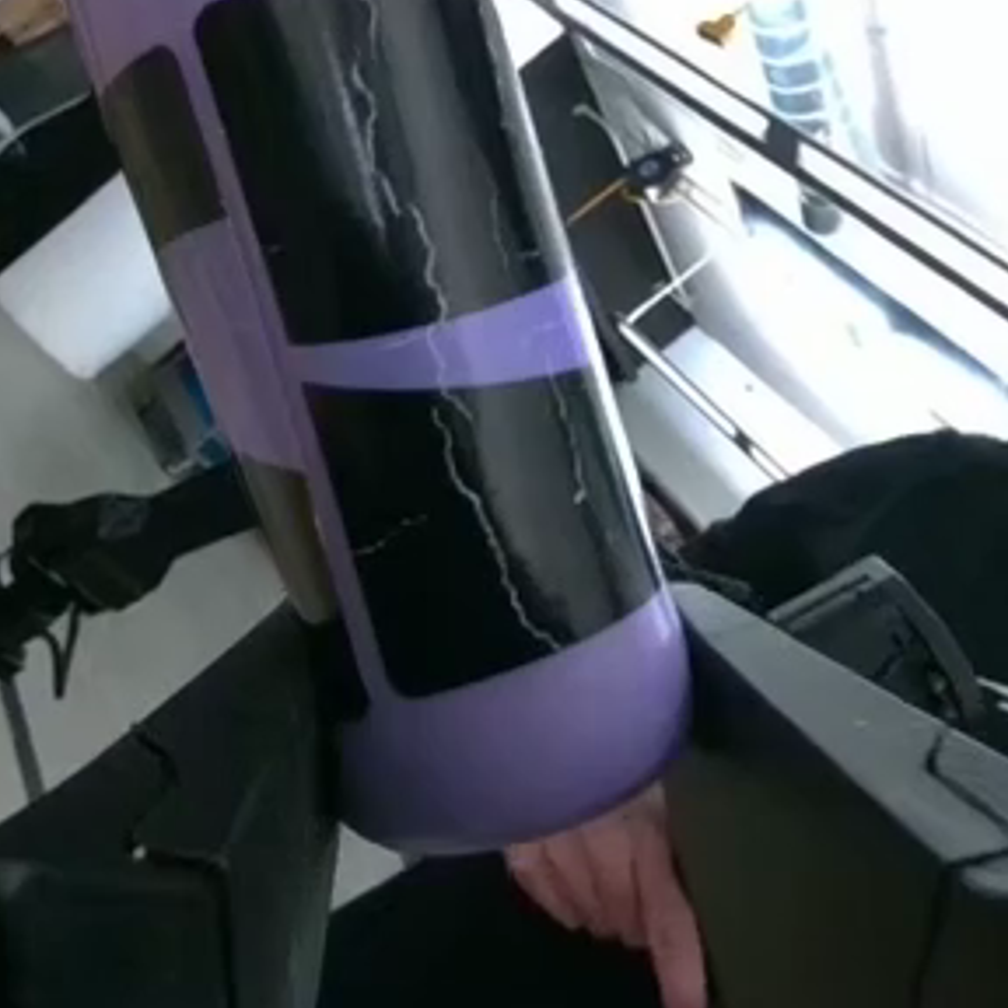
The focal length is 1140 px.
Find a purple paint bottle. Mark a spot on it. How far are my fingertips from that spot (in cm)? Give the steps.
Where the fingertips would meet: pixel (511, 647), depth ~ 11.0 cm
Purple paint bottle: pixel (295, 50), depth ~ 8.3 cm
Forward = object depth - fingertip depth = 8.3 - 11.0 = -2.7 cm
Right of the fingertips ~ -1.8 cm
Down from the fingertips ~ -4.8 cm
Distance = sqrt(forward**2 + right**2 + down**2) = sqrt((-2.7)**2 + (-1.8)**2 + (-4.8)**2) = 5.8 cm
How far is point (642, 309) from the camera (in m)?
5.031
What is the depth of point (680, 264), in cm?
486.0
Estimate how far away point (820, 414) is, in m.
4.486
